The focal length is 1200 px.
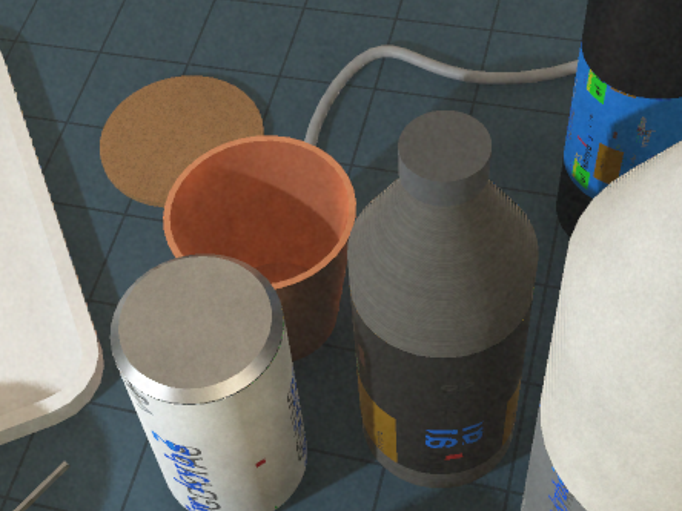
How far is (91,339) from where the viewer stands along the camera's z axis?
22.45 inches

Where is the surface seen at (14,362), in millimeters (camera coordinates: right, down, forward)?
(-160, 53, 575)

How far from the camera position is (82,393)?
0.556 meters

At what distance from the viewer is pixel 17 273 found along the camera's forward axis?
60.6 cm

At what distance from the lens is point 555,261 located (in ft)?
1.955

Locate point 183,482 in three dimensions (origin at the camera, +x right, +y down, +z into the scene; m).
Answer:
(-0.066, 0.095, 0.495)

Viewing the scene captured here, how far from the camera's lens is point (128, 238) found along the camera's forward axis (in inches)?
24.34

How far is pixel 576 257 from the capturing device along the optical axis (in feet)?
1.024

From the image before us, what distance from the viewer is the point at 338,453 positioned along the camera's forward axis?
543 millimetres

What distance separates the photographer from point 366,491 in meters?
0.532

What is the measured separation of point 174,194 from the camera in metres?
0.527

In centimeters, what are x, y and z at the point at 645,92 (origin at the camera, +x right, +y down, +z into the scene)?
(12.4, -6.6, 49.9)
